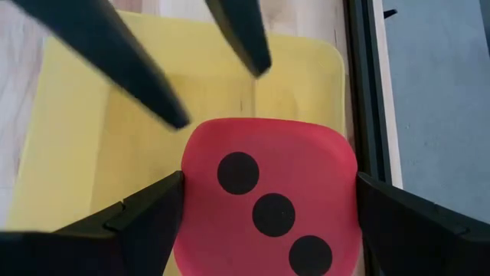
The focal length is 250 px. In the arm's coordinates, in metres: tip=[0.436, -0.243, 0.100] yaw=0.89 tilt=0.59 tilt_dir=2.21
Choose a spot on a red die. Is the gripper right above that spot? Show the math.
Red die: pixel (268, 207)
Going straight down, the gripper lands at: (270, 181)
Error right in the picture ~ -0.003 m
Error up in the picture ~ -0.011 m
Picture right, in the arm's axes = (cos(yaw), sin(yaw)) = (cos(0.89), sin(0.89)) = (0.629, 0.777)
Picture up, in the arm's axes = (-sin(yaw), cos(yaw)) = (-0.777, 0.629)
Move = error right * picture right + error up * picture up = -0.003 * (0.629, 0.777) + (-0.011) * (-0.777, 0.629) = (0.007, -0.009) m
Target = tip + move = (0.436, -0.243) + (0.007, -0.009) = (0.443, -0.252) m
Length of the move = sqrt(0.007**2 + (-0.009)**2) = 0.011 m
Lined up (within 0.02 m)? 0.011 < 0.02, so yes
